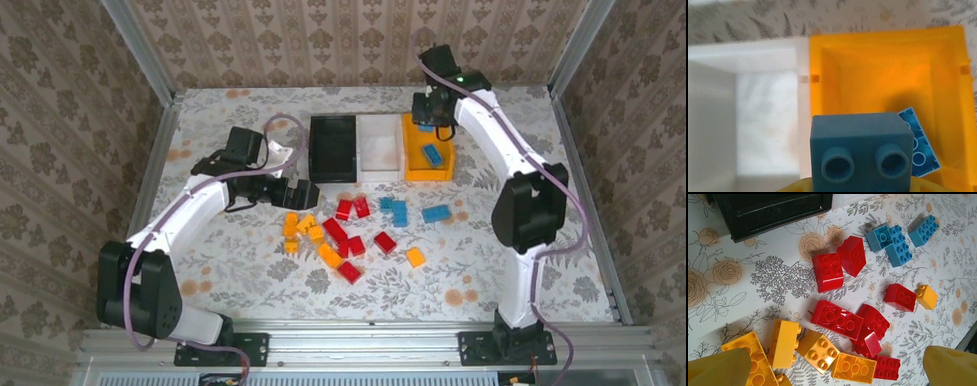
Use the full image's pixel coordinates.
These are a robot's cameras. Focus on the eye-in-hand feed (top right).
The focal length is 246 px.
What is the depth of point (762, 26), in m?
0.283
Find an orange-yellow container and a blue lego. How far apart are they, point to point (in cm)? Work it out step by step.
Orange-yellow container: at (966, 111), depth ≈ 18.4 cm
Blue lego: at (861, 175), depth ≈ 7.6 cm
Gap in the image plane ≈ 8.2 cm
Depth gap = 18.4 - 7.6 = 10.8 cm
Total distance = √(gap in the image plane² + depth gap²) = √(8.2² + 10.8²) = 13.6 cm
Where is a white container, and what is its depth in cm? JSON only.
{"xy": [736, 116], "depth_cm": 27.8}
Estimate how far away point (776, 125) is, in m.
0.272
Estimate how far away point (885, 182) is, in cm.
7.7
